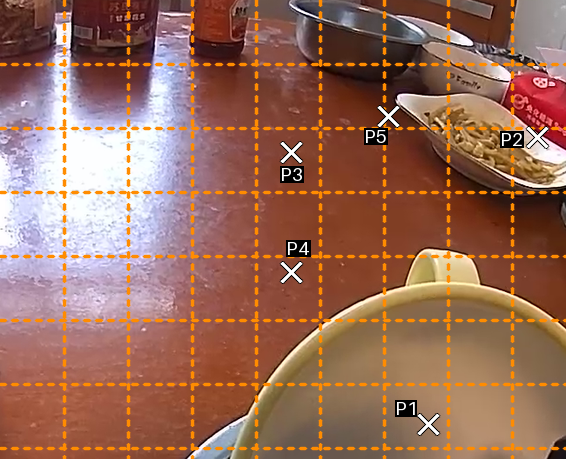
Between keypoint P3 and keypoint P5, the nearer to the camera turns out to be keypoint P3.
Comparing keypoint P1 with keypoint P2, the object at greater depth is keypoint P2.
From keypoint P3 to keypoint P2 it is 27.4 centimeters.
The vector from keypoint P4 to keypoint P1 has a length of 17.3 centimeters.
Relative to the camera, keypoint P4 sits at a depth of 30.0 centimeters.
